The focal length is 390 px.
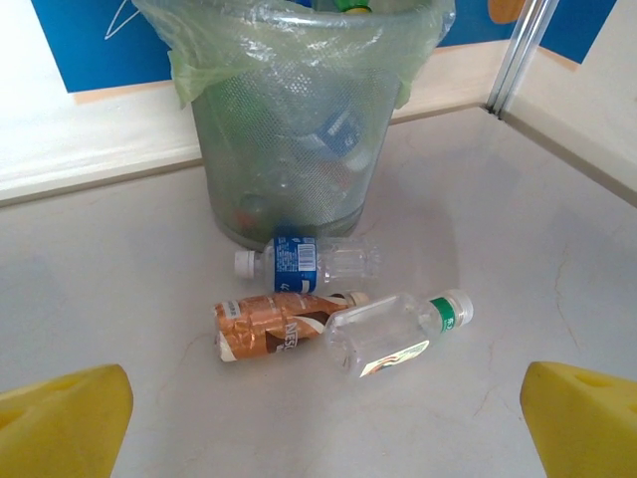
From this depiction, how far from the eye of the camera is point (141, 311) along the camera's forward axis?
424 millimetres

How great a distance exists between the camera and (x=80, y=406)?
77mm

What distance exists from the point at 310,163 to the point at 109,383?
0.322 meters

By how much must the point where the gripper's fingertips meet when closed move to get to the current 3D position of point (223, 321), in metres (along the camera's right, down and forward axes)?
(-0.088, 0.040, 0.259)

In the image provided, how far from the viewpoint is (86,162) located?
1.833ft

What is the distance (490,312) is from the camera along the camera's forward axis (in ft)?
1.502

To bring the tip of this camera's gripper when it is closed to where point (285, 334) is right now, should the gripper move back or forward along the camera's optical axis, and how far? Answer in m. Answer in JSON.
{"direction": "forward", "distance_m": 0.274}

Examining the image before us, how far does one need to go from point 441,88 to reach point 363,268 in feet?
1.706

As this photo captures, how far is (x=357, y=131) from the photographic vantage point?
0.385 meters

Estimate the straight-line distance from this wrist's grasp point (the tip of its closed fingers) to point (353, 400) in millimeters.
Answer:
305

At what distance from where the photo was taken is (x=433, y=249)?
0.524 meters

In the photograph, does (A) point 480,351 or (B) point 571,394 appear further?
(A) point 480,351

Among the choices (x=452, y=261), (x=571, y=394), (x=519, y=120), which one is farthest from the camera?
(x=519, y=120)

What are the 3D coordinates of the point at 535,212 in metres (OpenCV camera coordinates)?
(0.334, -0.040, 0.598)

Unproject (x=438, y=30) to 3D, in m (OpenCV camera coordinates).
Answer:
(0.111, -0.193, 0.360)

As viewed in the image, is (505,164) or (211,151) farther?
(505,164)

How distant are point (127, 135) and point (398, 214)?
0.408 metres

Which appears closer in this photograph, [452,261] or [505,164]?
[452,261]

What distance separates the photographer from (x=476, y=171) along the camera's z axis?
66.6 centimetres

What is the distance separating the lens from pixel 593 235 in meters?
0.571

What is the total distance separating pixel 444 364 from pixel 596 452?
1.176 feet

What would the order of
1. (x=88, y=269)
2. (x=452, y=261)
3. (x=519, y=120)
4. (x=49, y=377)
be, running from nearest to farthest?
1. (x=49, y=377)
2. (x=88, y=269)
3. (x=452, y=261)
4. (x=519, y=120)

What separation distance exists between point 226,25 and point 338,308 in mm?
268

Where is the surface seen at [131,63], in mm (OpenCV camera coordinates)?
(-242, -226, 502)

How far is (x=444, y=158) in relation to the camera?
0.685 m

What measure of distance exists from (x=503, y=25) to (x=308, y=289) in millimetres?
676

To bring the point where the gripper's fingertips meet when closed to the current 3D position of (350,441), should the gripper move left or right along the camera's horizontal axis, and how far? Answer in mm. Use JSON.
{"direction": "right", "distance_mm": 27}
